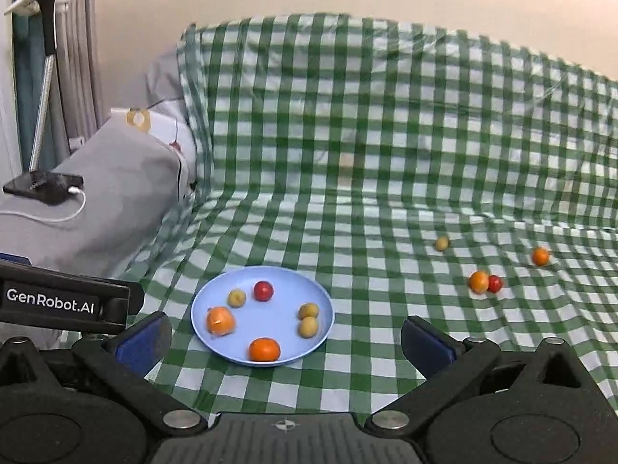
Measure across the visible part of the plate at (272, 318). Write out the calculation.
True span ≈ 19.7 cm
Edges: (191, 316), (334, 316)
Span in pixels = 334 - 191 = 143 px
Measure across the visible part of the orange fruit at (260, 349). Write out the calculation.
True span ≈ 3.8 cm
Edges: (248, 349), (280, 349)
Span in pixels = 280 - 248 = 32 px
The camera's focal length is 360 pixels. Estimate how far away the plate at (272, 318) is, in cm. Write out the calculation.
Depth = focal length · true span / span in pixels = 360 · 19.7 / 143 = 49.6 cm
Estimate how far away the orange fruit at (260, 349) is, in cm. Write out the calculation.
Depth = focal length · true span / span in pixels = 360 · 3.8 / 32 = 42.8 cm
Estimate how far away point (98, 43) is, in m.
0.963
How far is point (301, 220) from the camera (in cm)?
73.4
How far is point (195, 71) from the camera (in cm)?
76.3
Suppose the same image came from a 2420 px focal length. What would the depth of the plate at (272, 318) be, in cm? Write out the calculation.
Depth = focal length · true span / span in pixels = 2420 · 19.7 / 143 = 333.4 cm
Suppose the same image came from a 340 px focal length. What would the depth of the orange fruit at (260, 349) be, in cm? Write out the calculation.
Depth = focal length · true span / span in pixels = 340 · 3.8 / 32 = 40.4 cm
